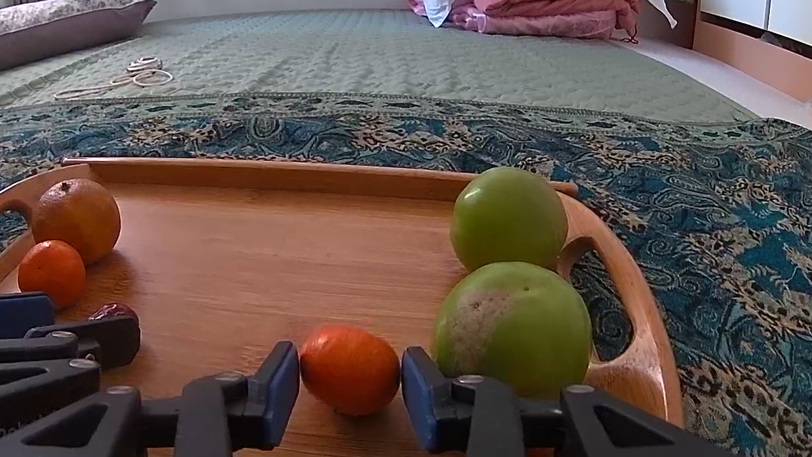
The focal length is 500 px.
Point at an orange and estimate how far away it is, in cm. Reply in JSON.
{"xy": [348, 367], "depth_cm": 14.1}
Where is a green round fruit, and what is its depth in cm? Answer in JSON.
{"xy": [515, 325], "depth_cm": 14.8}
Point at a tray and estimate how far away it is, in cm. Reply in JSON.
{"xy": [232, 258], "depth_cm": 26.3}
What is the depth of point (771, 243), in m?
0.261
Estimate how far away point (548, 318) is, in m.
0.147
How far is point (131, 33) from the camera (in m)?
1.200
